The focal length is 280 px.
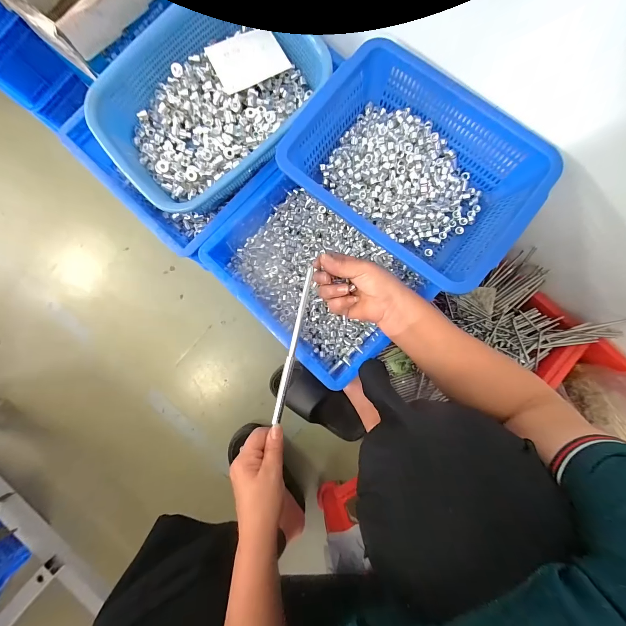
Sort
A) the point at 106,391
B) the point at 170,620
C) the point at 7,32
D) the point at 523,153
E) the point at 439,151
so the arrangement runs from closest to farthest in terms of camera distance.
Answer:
the point at 170,620 < the point at 523,153 < the point at 439,151 < the point at 7,32 < the point at 106,391

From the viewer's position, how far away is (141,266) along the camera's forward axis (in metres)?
0.773

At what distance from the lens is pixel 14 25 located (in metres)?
0.486

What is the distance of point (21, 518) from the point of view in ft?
1.966

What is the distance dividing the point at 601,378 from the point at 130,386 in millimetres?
1110

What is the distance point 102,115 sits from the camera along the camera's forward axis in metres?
0.436

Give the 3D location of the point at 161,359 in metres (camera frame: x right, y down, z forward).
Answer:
(-0.399, 0.123, 0.747)

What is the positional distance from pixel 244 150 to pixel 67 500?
0.970m

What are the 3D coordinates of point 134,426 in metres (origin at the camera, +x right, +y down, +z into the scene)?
(-0.465, 0.297, 0.740)

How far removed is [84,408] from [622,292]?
46.41 inches

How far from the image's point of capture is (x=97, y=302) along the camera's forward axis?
30.54 inches

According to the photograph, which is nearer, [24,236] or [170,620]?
[170,620]

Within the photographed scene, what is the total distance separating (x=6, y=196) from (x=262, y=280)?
83.3 cm

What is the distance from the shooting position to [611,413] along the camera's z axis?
1.984 feet

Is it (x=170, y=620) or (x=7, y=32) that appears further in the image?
(x=7, y=32)

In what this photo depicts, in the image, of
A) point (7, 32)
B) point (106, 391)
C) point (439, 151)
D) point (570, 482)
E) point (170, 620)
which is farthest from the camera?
point (106, 391)

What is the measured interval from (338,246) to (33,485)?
3.307ft

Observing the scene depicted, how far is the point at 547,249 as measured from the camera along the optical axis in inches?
20.23

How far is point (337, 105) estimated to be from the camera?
40.1cm

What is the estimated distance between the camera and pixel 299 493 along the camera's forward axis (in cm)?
69.6

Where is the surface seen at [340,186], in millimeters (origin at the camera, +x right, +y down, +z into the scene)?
(43, -195, 438)

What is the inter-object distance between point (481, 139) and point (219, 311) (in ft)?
2.102

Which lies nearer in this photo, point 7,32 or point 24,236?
point 7,32
